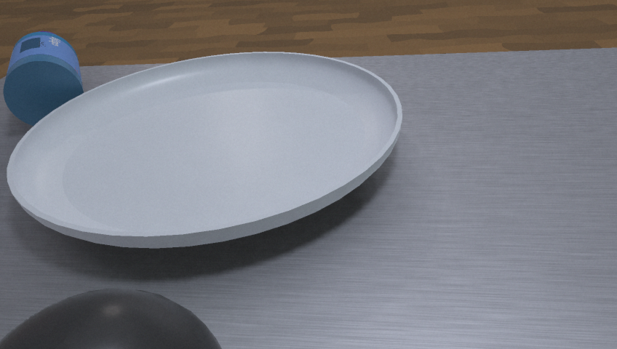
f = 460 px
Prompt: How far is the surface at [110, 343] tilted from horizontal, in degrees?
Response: 23

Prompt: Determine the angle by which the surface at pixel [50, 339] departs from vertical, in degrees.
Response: 84

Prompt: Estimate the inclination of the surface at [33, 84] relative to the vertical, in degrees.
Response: 0

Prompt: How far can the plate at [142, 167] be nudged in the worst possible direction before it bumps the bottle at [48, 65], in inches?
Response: 0.2

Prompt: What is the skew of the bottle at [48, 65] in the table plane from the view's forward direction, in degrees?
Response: 23

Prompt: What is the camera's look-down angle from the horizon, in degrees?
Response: 33

